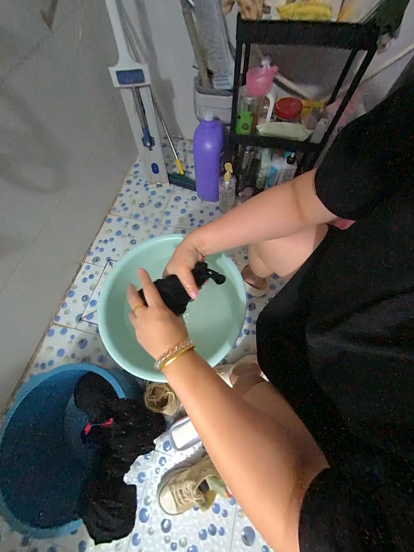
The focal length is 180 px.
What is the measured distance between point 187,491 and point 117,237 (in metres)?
1.020

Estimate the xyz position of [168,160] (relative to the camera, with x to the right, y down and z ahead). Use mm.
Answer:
(-242, -724, 1151)

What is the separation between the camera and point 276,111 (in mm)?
716

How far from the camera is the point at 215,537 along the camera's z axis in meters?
0.554

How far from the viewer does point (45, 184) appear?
2.500ft

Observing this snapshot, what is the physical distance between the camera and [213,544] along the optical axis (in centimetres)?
54.9

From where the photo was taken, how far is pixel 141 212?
3.238ft

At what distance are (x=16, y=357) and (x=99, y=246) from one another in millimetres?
553

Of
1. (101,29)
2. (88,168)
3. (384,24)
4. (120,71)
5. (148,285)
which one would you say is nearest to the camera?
(148,285)

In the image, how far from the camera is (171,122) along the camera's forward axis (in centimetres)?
106.4

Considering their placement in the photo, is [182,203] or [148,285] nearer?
[148,285]

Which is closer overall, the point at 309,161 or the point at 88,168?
the point at 309,161

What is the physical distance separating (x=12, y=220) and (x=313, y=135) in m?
1.113

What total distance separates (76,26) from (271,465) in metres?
1.173

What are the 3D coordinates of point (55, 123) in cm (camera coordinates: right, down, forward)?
(-64.4, -64.8, 77.8)

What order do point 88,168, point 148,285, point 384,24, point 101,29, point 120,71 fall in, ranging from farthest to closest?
point 88,168 > point 120,71 > point 101,29 > point 384,24 > point 148,285

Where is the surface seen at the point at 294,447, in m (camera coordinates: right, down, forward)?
(0.104, 0.204, 0.219)

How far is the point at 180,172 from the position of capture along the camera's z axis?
3.281 ft

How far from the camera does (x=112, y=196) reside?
100.9 centimetres

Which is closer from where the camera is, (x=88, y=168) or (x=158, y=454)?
(x=158, y=454)

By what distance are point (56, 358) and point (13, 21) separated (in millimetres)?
1154

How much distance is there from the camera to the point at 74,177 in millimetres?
893

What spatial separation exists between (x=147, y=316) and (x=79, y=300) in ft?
2.515
